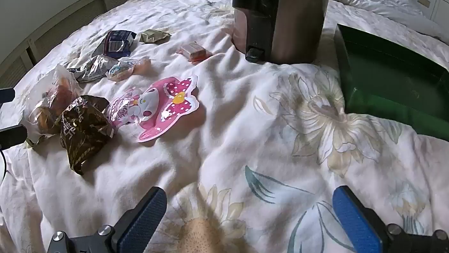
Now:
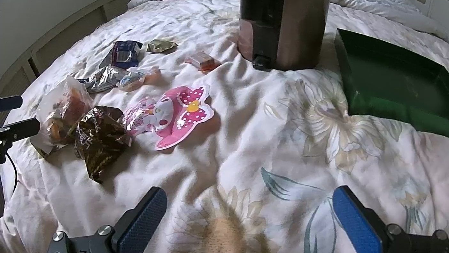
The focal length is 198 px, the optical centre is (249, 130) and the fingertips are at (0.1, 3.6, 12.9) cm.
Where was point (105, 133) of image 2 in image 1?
[88, 123]
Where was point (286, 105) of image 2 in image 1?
[277, 99]
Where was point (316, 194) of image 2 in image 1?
[305, 198]
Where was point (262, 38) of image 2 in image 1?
[257, 29]
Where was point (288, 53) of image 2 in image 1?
[284, 46]
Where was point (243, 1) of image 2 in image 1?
out of view
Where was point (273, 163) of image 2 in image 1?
[258, 161]
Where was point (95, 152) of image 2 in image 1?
[77, 143]
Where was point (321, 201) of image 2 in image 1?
[309, 206]
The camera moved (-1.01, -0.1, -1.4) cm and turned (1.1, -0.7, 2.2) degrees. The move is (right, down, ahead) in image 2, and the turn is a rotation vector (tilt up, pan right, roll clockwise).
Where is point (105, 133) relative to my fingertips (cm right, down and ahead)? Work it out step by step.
Same point in image 1: (88, 123)
Lens distortion: too large to triangulate
Estimated depth ≈ 16.3 cm
Right of the camera ≈ -14.8 cm
Down from the camera ≈ 0.3 cm
From the fingertips = (right, down, depth) − fingertips = (-14.8, 0.3, 16.3) − (0.1, 3.6, 12.9) = (-14.9, -3.3, 3.4) cm
Between the fingers? no
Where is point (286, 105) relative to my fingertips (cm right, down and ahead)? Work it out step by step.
Same point in image 1: (277, 99)
Lens distortion: small
With the camera's turn undone = (277, 99) rotated by (-1.1, 0.7, -2.2) degrees = (278, 102)
Disparity in x = 278 − 286 = -8 px, too small to triangulate
Estimated depth ≈ 20.7 cm
Right of the camera = (x − centre x) × depth / focal length = (286 − 249) × 20.7 / 198 = 3.9 cm
Down from the camera = (y − centre y) × depth / focal length = (105 − 130) × 20.7 / 198 = -2.6 cm
From the fingertips = (right, down, depth) − fingertips = (3.9, -2.6, 20.7) − (0.1, 3.6, 12.9) = (3.8, -6.2, 7.8) cm
Between the fingers? no
